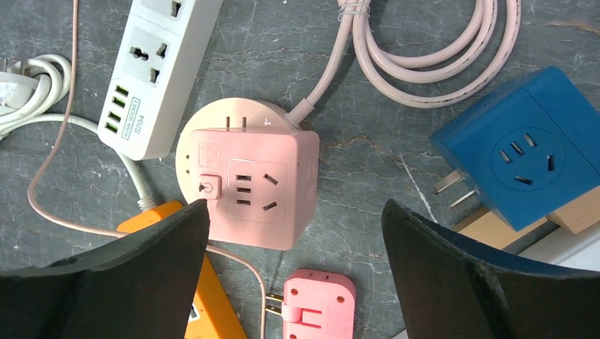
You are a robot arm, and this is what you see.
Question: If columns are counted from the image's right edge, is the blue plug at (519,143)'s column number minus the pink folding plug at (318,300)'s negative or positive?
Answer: negative

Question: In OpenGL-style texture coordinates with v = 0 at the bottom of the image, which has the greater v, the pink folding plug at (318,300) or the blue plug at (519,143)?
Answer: the blue plug

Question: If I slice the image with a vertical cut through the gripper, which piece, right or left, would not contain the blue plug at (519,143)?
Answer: left

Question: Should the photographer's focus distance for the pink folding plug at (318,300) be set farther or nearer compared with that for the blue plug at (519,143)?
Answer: farther

